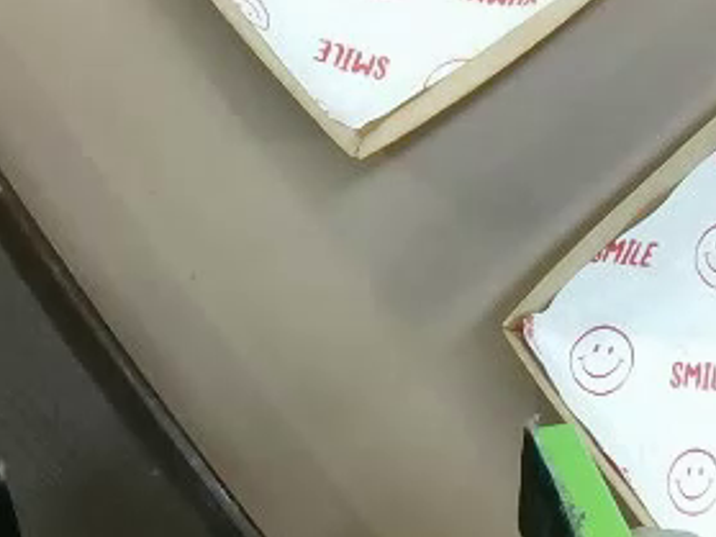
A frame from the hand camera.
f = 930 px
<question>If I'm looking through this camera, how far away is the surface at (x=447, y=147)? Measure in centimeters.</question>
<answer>approx. 24.8 cm</answer>
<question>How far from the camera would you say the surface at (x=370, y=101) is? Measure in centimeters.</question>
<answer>approx. 24.8 cm</answer>
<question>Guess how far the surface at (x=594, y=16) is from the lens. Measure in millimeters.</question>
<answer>approx. 249 mm</answer>
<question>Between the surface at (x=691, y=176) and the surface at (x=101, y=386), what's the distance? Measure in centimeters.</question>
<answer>approx. 16.9 cm</answer>
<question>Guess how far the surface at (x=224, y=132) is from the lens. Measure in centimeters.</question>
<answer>approx. 24.9 cm</answer>
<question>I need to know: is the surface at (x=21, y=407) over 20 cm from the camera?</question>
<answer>yes</answer>
